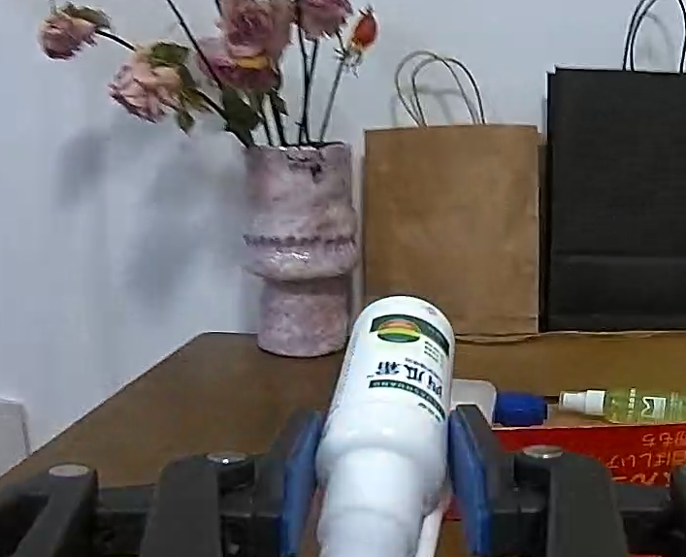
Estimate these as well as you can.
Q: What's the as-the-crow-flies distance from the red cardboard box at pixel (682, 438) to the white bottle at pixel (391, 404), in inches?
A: Approximately 14.3 in
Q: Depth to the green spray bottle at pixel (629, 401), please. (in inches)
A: Approximately 23.2 in
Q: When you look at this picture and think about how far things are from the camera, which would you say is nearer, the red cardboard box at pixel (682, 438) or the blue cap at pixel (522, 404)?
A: The red cardboard box
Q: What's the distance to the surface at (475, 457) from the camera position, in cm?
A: Approximately 12.0 cm
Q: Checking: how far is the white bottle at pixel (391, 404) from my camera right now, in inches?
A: Approximately 5.8 in
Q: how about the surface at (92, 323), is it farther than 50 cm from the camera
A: Yes
